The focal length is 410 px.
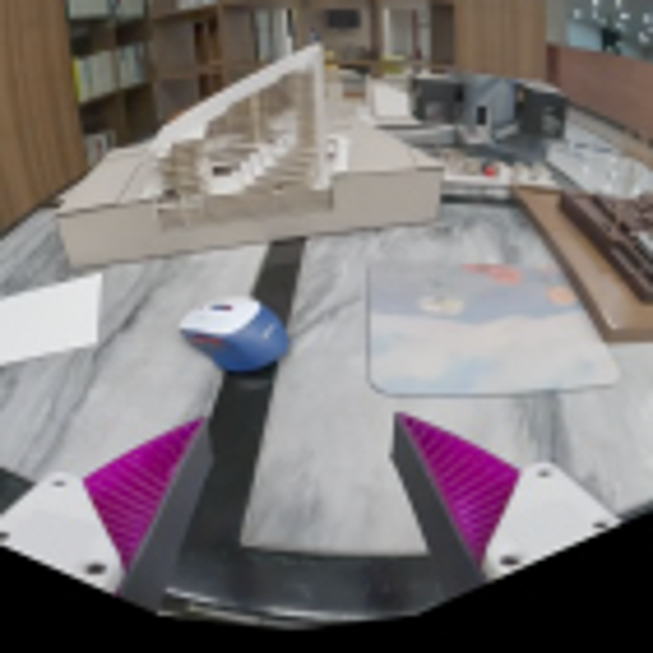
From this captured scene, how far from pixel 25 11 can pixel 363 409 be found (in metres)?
2.058

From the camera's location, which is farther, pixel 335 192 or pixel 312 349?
pixel 335 192

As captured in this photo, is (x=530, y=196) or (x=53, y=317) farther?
(x=530, y=196)

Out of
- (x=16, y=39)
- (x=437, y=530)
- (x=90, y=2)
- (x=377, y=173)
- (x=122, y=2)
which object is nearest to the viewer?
(x=437, y=530)

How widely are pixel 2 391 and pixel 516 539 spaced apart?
1.410 ft

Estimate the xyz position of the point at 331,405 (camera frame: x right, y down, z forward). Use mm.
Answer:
(5, 64, 325)

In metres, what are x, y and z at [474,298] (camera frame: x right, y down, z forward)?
(0.166, -0.027, 0.432)

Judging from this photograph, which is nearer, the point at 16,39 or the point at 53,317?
the point at 53,317

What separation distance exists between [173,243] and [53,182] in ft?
5.329

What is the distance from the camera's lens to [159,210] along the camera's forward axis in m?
0.473

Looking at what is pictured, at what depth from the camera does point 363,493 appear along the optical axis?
263mm

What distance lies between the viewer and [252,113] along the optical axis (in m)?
0.523

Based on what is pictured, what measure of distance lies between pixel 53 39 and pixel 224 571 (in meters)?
2.206

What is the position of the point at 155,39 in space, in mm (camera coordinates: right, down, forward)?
(-1262, -2118, 2268)

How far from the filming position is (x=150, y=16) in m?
2.110

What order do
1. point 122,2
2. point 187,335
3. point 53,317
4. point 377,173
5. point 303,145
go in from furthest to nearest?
point 122,2
point 377,173
point 303,145
point 53,317
point 187,335

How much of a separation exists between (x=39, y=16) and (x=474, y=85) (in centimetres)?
192.3

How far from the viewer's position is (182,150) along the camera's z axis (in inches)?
16.99

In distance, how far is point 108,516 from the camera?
0.279 feet

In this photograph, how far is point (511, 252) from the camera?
514 mm

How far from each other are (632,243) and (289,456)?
1.856 feet

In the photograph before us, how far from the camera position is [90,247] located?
0.475 metres

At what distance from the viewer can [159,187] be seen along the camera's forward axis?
471 mm
